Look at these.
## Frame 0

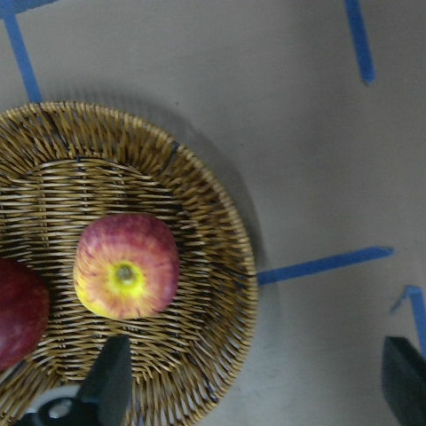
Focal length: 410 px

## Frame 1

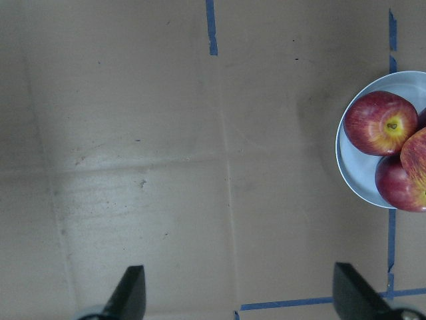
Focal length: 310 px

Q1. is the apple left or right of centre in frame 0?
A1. Left.

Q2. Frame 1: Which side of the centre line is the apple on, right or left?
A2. Right.

